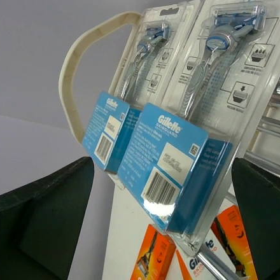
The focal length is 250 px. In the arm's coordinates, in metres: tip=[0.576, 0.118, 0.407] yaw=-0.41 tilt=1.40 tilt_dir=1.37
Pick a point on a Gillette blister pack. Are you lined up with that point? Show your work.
Gillette blister pack: at (202, 121)
Spot straight below the gripper: (184, 164)
Gap right in the picture ≈ 0.006 m
Gap up in the picture ≈ 0.034 m
Picture right, in the arm's axes = (cos(yaw), sin(yaw)) = (cos(-0.41), sin(-0.41)) = (0.917, -0.399)
Picture up, in the arm's axes = (-sin(yaw), cos(yaw)) = (0.399, 0.917)
Move = gap right * picture right + gap up * picture up = 0.006 * (0.917, -0.399) + 0.034 * (0.399, 0.917) = (0.019, 0.029) m
Target = tip + move = (0.576, 0.118) + (0.019, 0.029) = (0.595, 0.147) m
Length of the move = sqrt(0.019^2 + 0.029^2) = 0.035 m
Lined up (within 0.02 m)? 0.035 >= 0.02, so no
